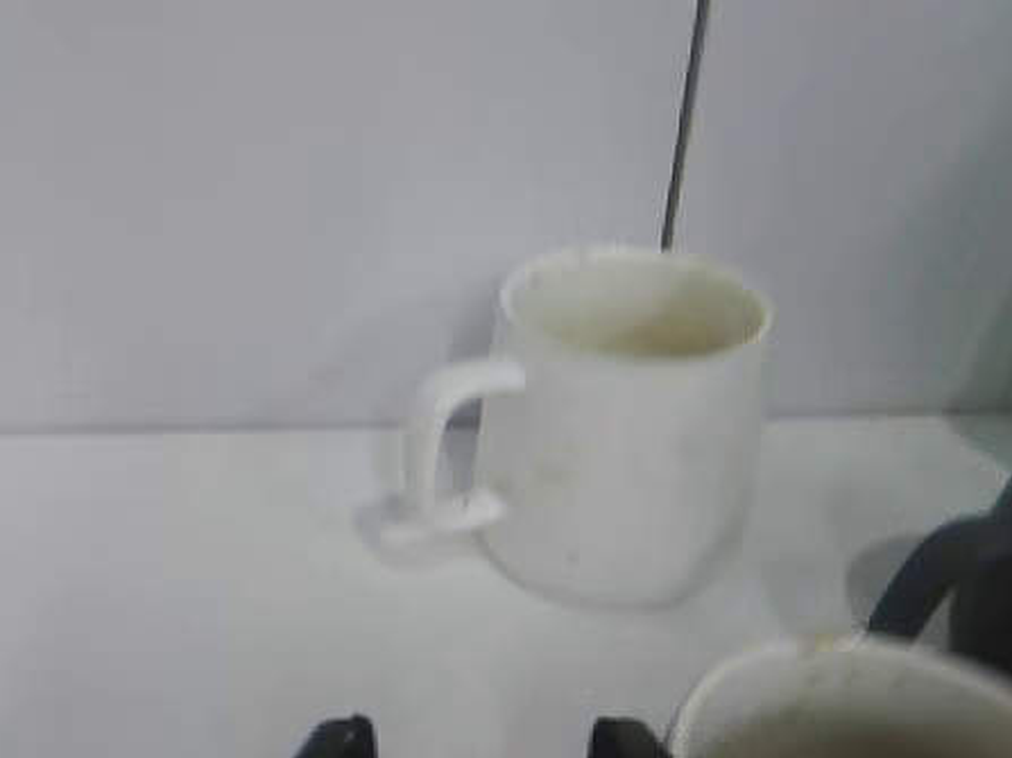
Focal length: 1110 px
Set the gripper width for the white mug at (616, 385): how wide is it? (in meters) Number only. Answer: 0.10
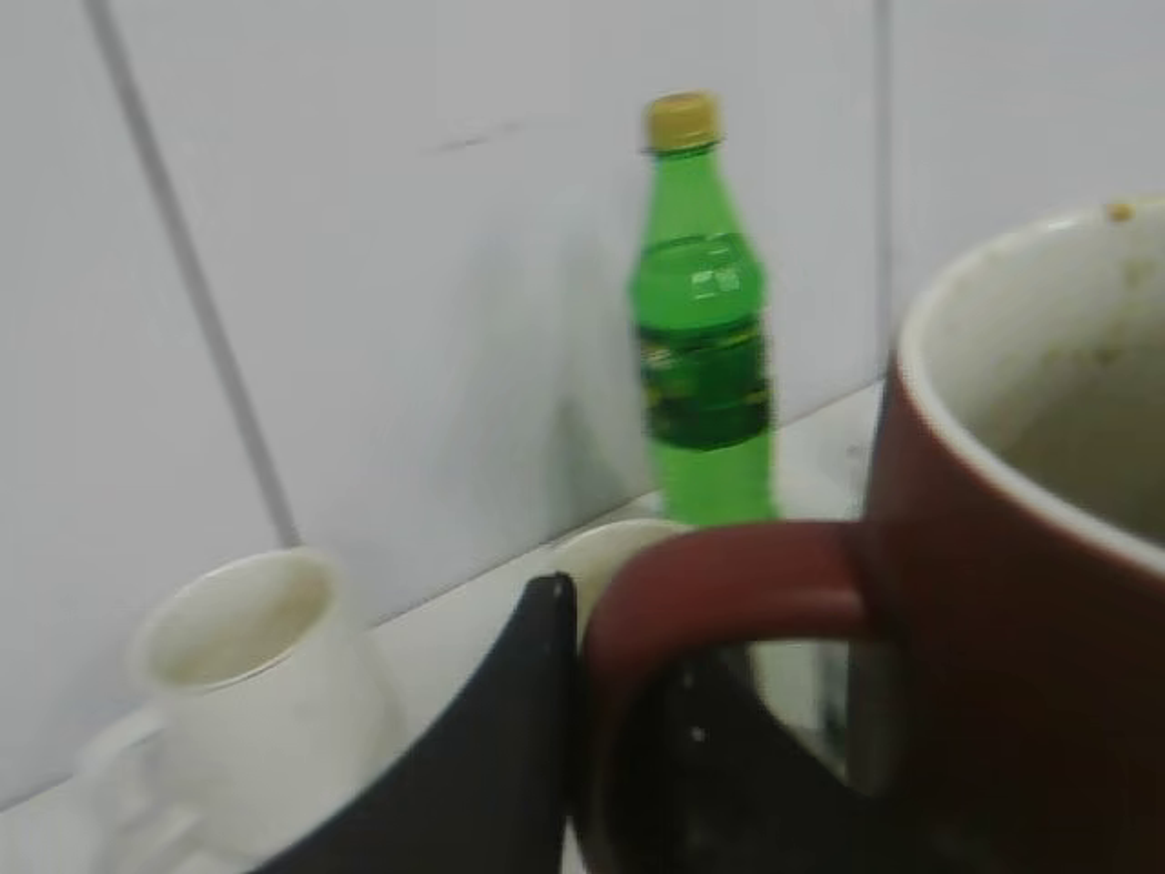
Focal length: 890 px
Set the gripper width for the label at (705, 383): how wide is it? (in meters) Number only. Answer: 0.05
